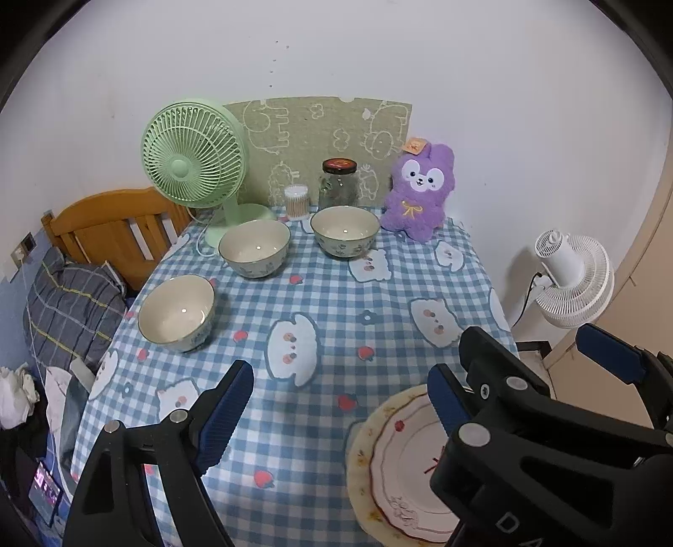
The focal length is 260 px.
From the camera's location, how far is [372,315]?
0.401m

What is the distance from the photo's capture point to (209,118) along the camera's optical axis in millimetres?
285

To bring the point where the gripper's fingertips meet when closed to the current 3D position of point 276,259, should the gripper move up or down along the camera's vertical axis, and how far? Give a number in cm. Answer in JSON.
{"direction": "up", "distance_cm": 9.0}

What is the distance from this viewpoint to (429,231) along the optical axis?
20.62 inches

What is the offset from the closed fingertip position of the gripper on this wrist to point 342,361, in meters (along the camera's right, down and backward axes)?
(0.004, 0.057, -0.215)

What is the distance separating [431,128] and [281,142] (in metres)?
0.342

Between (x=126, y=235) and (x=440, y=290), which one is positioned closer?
(x=440, y=290)

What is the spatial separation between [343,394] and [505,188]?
64.1 centimetres

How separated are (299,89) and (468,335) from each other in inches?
22.29

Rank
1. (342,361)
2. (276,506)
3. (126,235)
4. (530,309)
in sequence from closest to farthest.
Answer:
1. (276,506)
2. (342,361)
3. (126,235)
4. (530,309)

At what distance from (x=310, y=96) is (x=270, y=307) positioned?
1.455ft

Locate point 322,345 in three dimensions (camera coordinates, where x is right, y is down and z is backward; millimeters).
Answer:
(-24, 73, -362)

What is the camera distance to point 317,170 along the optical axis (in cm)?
56.0

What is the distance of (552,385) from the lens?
0.989m

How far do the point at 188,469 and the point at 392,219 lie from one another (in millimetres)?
550

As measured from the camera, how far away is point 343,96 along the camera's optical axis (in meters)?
0.427

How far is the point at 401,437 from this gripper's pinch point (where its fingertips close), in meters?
0.172

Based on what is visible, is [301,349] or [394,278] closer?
[301,349]

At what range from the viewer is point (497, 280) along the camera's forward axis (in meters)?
0.788

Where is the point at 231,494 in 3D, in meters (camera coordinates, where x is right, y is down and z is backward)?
(-0.125, 0.231, -0.212)

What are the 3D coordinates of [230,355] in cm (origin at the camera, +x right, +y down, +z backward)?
(-15.8, 8.9, -34.2)

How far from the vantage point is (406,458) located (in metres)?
0.233

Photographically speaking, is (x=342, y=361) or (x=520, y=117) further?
(x=520, y=117)

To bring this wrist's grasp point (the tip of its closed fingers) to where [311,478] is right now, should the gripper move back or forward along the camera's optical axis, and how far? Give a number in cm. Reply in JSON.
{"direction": "forward", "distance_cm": 10.7}

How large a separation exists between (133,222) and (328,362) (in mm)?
802

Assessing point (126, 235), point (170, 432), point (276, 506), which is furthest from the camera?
point (126, 235)

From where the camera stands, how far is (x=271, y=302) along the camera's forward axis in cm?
41.4
